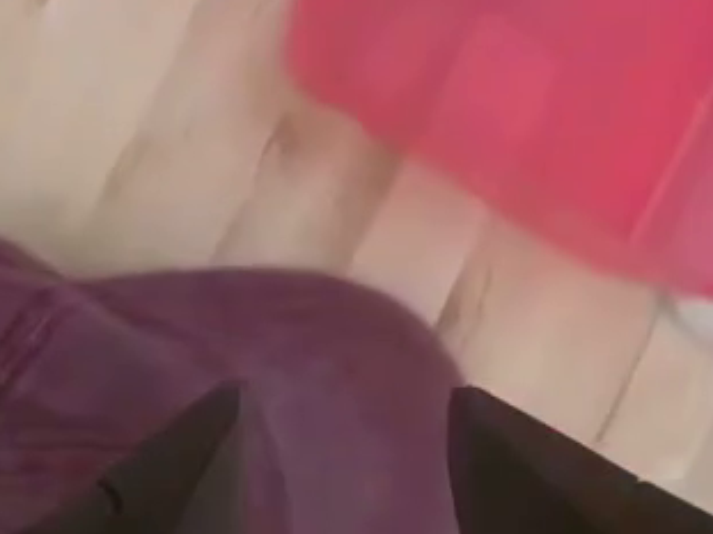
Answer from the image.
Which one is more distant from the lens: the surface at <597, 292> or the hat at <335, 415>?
The surface at <597, 292>, I'd say.

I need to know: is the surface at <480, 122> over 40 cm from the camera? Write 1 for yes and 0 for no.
0

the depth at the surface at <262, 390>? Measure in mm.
Roughly 239 mm from the viewpoint.

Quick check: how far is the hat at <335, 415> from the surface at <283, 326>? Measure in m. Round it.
Just about 0.04 m.

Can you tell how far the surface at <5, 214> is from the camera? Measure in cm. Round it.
About 25 cm from the camera.

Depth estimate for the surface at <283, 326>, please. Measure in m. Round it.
I'd estimate 0.25 m.

